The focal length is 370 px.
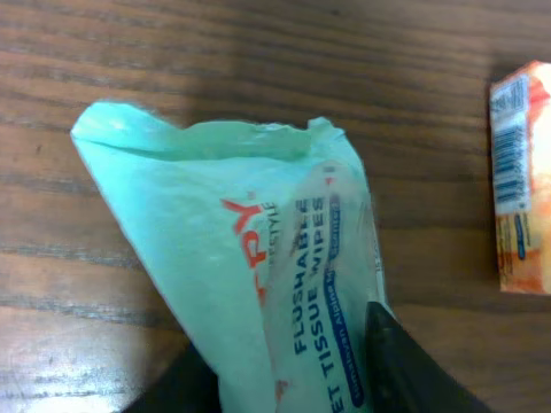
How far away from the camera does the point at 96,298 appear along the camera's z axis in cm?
10.5

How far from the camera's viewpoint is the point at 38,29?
0.109 metres

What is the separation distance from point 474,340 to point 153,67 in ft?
0.455

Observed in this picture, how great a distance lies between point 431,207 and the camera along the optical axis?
127 millimetres

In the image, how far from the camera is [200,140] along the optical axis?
11.2cm

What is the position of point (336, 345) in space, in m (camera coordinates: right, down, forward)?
(0.014, 0.031, 0.081)

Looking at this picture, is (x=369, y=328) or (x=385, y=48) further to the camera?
(x=385, y=48)

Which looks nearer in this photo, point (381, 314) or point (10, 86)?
point (381, 314)

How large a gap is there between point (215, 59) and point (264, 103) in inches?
0.82

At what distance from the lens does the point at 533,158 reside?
11.2 centimetres

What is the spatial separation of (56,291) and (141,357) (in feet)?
0.096

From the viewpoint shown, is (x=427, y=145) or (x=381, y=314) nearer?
(x=381, y=314)

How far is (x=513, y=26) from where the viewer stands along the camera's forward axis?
142 millimetres

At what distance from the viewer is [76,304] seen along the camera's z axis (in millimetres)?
104

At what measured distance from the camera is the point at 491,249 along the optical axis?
130 mm

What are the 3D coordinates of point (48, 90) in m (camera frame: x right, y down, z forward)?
(-0.065, -0.033, 0.108)

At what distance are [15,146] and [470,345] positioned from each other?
155 mm

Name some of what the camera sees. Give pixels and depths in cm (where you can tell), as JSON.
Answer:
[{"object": "table", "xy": [269, 69], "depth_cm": 12.1}, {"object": "pale green wipes packet", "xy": [235, 252]}]
